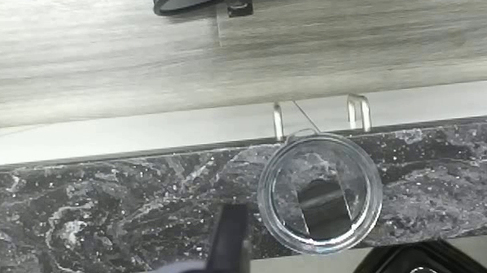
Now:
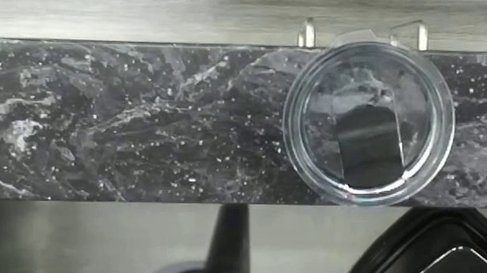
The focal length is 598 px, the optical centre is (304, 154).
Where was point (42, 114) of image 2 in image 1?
[85, 215]
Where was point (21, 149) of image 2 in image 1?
[73, 242]
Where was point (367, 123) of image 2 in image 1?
[320, 194]
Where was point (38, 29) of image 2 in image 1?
[54, 106]
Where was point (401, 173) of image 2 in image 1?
[350, 226]
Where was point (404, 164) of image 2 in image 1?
[351, 219]
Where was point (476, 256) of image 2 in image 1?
out of view
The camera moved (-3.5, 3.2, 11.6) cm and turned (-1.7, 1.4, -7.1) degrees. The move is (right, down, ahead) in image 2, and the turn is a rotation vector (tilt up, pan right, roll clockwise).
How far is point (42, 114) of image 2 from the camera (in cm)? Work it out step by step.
Same point in image 1: (85, 215)
Lens distortion: small
Corrected for the turn = (85, 215) rotated by (1.7, -1.4, 7.1) degrees = (64, 169)
Parallax in y = 169 - 114 = 55 px
Pixels from centre = 169 - 154 = 15 px
Depth = (focal length * move down - pixels from centre * move ahead) / parallax = (598 * 3.2 - 15 * 11.6) / 55 = (1913.6 - 174) / 55 = 1739.6 / 55 = 31.6 cm
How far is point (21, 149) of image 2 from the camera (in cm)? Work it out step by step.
Same point in image 1: (73, 242)
Lens distortion: small
Corrected for the turn = (73, 242) rotated by (1.7, -1.4, 7.1) degrees = (49, 195)
Parallax in y = 195 - 149 = 46 px
Pixels from centre = 195 - 154 = 41 px
Depth = (focal length * move down - pixels from centre * move ahead) / parallax = (598 * 3.2 - 41 * 11.6) / 46 = (1913.6 - 475.6) / 46 = 1438 / 46 = 31.3 cm
